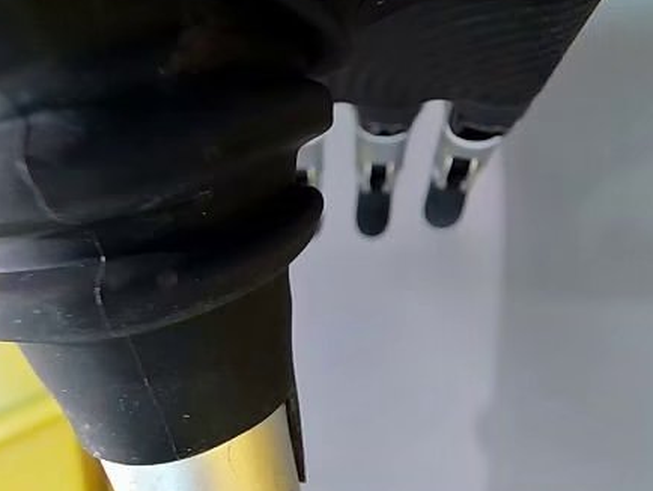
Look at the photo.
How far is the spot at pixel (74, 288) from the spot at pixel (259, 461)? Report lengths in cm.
~4.9 cm
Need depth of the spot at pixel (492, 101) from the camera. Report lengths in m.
~0.097 m
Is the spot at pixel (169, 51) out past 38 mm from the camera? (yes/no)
yes
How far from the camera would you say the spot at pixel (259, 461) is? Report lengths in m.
~0.085 m
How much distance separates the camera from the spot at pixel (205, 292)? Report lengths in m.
~0.063 m
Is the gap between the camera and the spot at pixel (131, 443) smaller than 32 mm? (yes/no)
no
